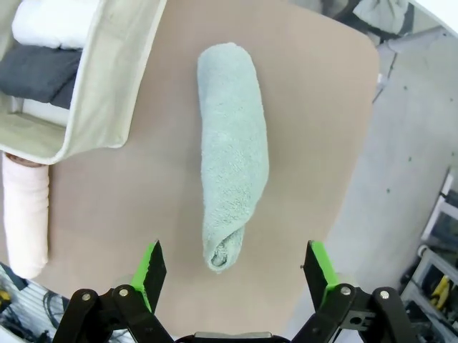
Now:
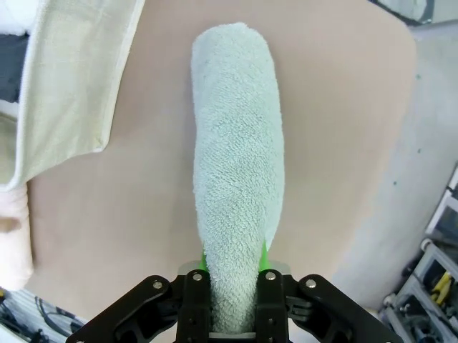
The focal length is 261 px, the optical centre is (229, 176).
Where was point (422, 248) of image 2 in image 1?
[419, 254]
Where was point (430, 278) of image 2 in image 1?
[428, 283]
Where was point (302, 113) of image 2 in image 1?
[283, 113]
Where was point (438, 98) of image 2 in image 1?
[425, 107]
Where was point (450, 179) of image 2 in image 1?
[443, 185]
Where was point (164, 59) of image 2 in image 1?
[173, 73]
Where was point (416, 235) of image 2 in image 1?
[412, 241]
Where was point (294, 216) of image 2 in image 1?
[281, 200]
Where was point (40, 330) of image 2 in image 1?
[46, 331]
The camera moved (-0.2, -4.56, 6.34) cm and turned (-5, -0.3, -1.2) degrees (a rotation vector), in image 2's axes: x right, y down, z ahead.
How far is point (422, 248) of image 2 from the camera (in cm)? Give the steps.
In image 1: (419, 254)
Lens distortion: too large to triangulate
Depth ≈ 137.1 cm
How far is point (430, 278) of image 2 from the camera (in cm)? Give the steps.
In image 1: (428, 283)
Lens distortion: too large to triangulate
Depth ≈ 122.3 cm
